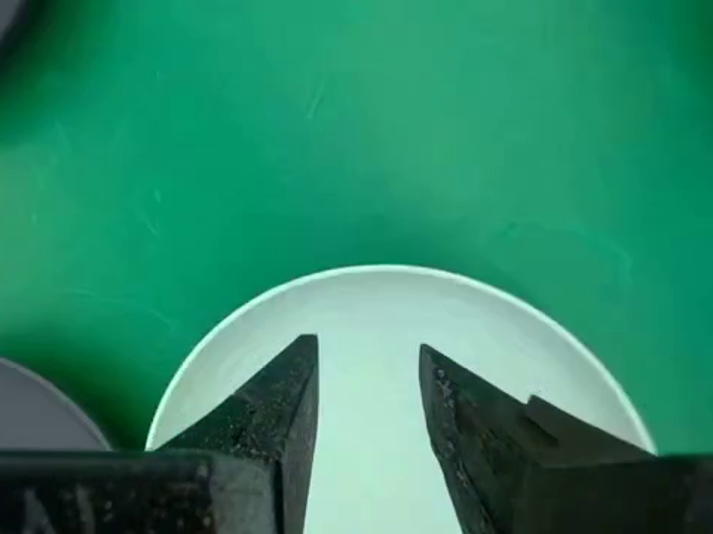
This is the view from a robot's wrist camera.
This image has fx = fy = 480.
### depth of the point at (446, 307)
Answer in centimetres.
20 centimetres

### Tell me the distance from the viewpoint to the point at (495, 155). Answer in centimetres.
21 centimetres

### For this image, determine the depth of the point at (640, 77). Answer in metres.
0.20 metres

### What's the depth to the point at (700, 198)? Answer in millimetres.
200 millimetres

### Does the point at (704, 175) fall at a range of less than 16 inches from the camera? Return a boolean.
True

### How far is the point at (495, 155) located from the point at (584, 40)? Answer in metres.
0.06 metres

